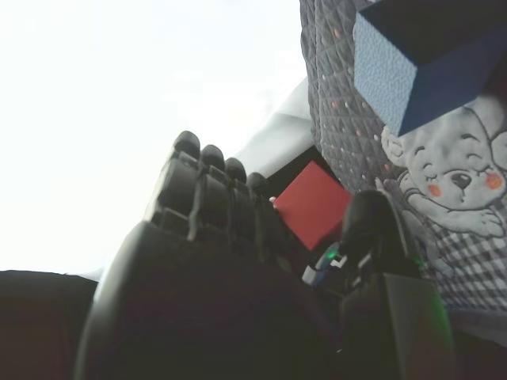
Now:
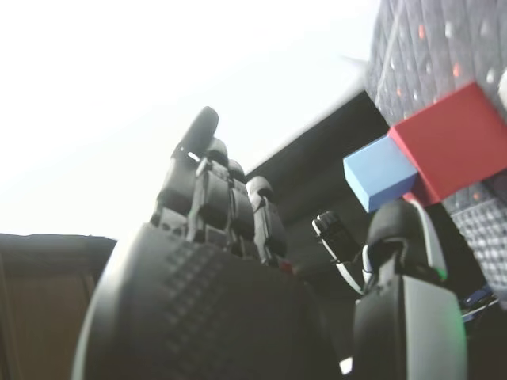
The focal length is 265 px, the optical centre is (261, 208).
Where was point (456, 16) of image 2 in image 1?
[347, 94]
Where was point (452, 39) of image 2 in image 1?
[350, 110]
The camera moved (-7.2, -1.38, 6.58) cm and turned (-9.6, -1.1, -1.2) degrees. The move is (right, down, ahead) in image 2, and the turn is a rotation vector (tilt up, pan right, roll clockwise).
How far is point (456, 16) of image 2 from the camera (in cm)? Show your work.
Same point in image 1: (347, 94)
Lens distortion: too large to triangulate
Depth ≈ 25.8 cm
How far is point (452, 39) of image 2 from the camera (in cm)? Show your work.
Same point in image 1: (350, 110)
Lens distortion: too large to triangulate
Depth ≈ 27.6 cm
